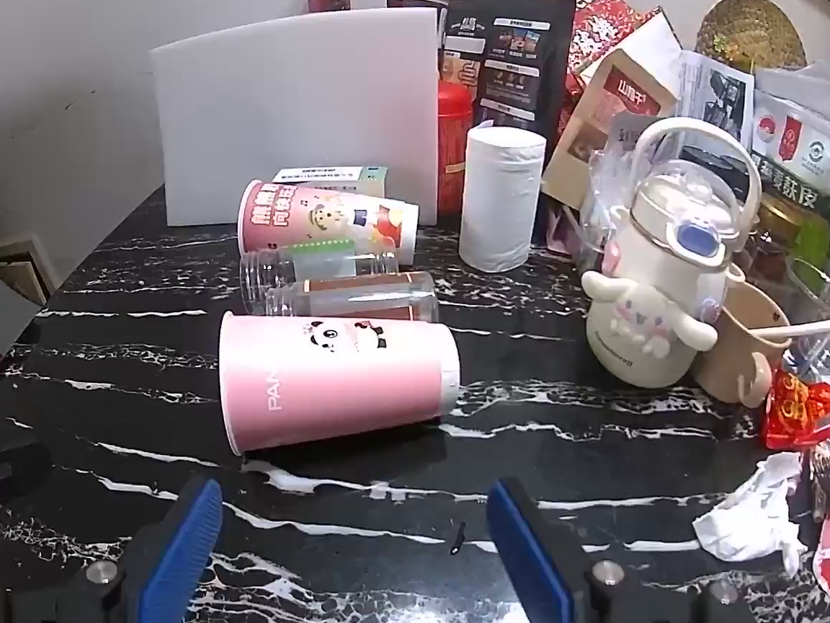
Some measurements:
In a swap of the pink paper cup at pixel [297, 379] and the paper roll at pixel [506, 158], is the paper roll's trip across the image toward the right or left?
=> Left.
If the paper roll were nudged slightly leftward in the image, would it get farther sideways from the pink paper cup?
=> No.
